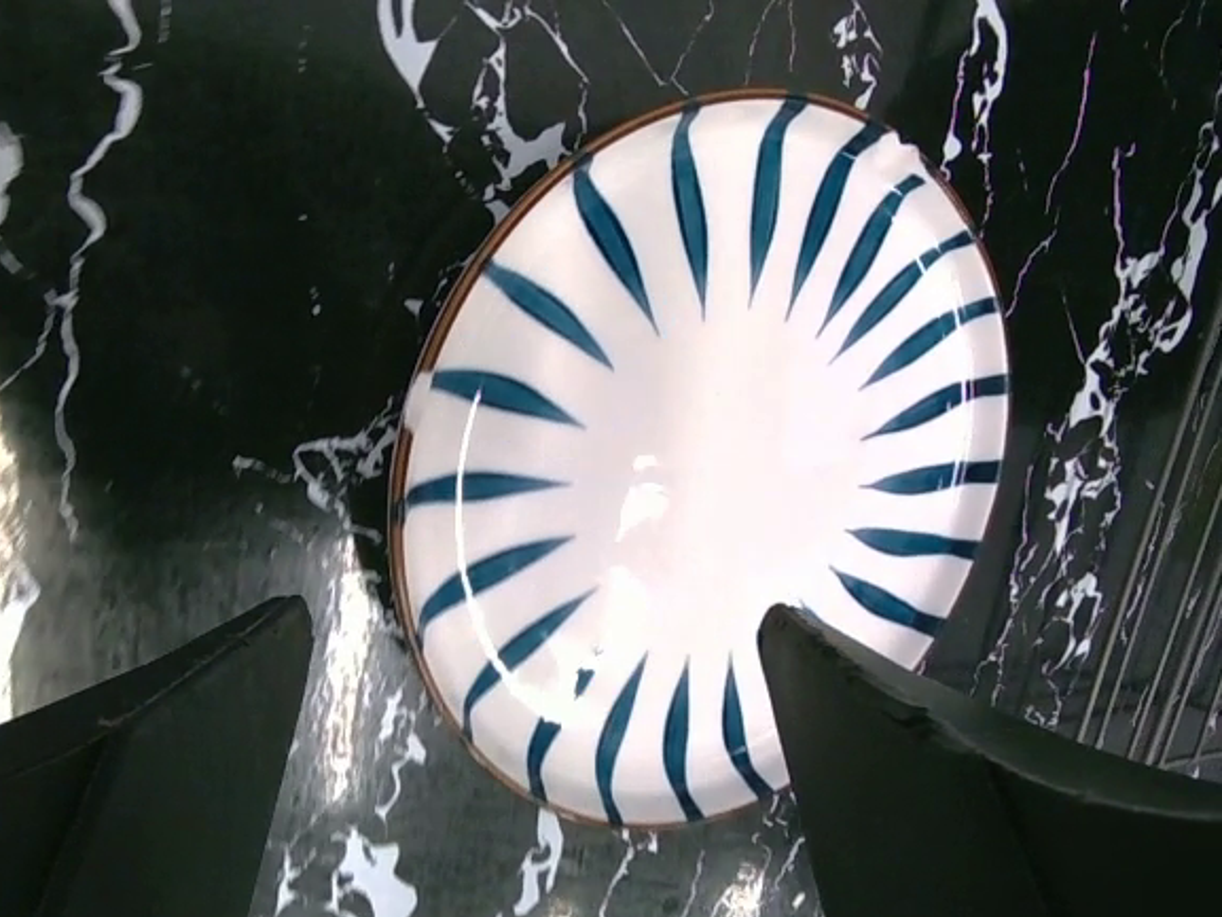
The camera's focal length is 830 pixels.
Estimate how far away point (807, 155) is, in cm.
21.0
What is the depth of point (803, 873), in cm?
31.2
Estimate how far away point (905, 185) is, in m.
0.224
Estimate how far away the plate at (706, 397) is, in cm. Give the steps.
Actual size: about 19.5 cm
Edge pixels: (529, 793), (866, 121)
Size in the image = sqrt((866 - 529)^2 + (793 - 121)^2) = 752 px
Distance from the camera = focal length * actual size / size in the image = 830 * 19.5 / 752 = 21.5 cm
